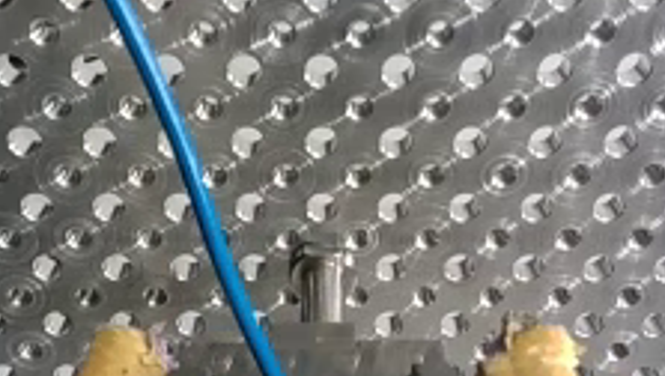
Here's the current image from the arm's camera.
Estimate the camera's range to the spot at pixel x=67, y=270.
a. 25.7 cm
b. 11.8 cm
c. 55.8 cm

a

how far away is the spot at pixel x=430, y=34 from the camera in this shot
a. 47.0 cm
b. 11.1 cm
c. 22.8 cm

c

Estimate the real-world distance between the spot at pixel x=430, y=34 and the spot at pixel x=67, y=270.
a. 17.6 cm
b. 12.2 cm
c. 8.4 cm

b

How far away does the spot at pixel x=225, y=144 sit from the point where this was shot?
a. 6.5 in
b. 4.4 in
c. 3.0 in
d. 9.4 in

d

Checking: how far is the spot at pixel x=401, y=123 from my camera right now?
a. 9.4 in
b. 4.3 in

a

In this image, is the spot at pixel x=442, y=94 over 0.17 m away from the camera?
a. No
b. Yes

b

